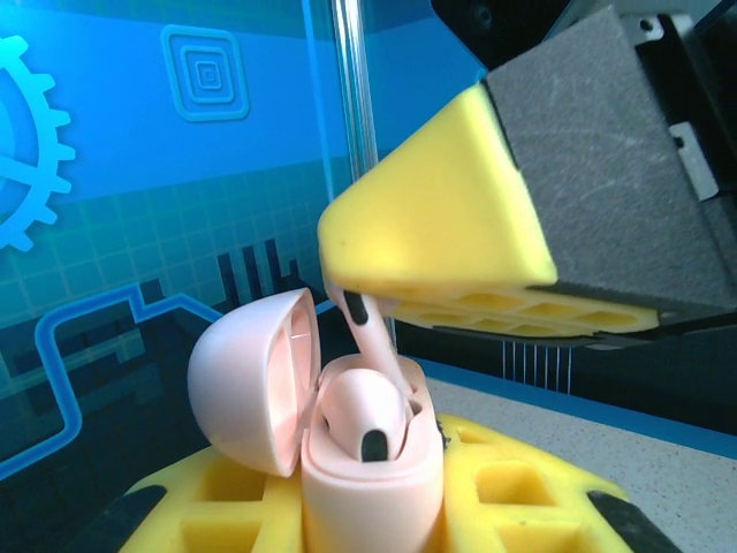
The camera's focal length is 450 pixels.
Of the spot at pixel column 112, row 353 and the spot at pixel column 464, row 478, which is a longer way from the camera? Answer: The spot at pixel column 112, row 353.
